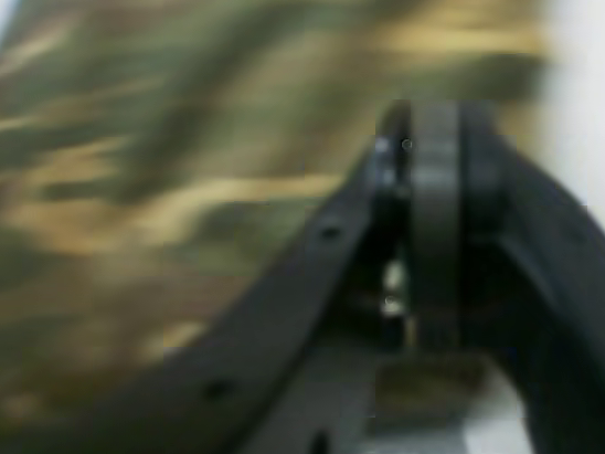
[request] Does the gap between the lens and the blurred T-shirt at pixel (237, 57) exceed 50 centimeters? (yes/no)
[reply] no
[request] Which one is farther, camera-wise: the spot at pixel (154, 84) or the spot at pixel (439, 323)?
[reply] the spot at pixel (154, 84)
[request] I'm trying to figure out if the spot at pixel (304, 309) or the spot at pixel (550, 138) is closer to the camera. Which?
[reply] the spot at pixel (304, 309)
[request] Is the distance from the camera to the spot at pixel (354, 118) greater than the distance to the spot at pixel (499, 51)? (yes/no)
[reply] yes
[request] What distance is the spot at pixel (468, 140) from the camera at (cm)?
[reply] 9.4 centimeters
